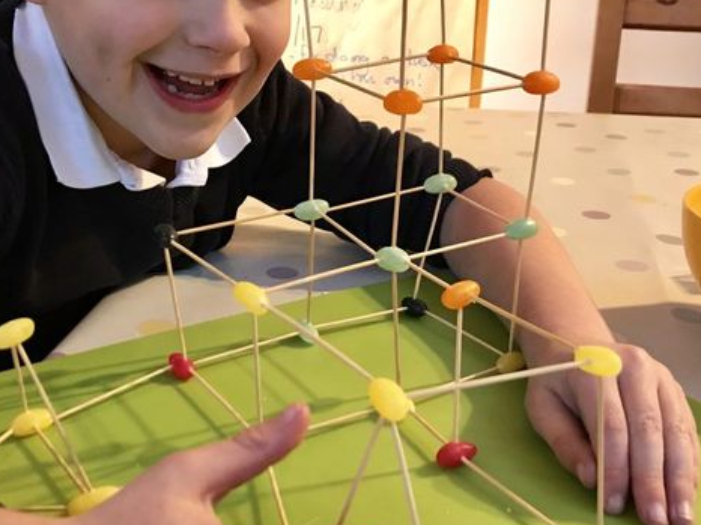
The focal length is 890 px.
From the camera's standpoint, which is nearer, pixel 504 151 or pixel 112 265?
pixel 112 265

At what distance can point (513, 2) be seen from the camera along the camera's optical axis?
2.68 metres

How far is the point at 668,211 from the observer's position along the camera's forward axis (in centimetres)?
88

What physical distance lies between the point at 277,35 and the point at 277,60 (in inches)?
2.8

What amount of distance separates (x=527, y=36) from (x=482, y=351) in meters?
2.26

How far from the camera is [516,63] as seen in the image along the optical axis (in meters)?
2.77

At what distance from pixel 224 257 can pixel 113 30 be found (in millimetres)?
245

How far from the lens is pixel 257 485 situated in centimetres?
45

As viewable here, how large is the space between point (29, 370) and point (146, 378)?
0.07m

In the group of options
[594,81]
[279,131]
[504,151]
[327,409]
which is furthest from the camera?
[594,81]

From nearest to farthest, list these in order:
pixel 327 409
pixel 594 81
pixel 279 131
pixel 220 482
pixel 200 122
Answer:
1. pixel 220 482
2. pixel 327 409
3. pixel 200 122
4. pixel 279 131
5. pixel 594 81

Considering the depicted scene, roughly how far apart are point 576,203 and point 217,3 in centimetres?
45

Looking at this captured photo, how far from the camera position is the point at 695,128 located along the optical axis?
115 centimetres

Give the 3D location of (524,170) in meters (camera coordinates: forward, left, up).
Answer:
(0.99, -0.19, 0.10)

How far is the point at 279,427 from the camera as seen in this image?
372 mm

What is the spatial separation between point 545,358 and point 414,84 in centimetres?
220

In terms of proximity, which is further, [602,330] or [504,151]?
[504,151]

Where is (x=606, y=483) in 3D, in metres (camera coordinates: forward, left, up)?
(0.46, -0.13, -0.11)

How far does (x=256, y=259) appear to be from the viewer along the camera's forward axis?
30.5 inches

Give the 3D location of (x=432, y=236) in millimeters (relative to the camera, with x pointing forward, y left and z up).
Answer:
(811, -73, 23)

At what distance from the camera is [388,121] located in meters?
1.33

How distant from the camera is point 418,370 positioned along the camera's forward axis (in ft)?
1.92
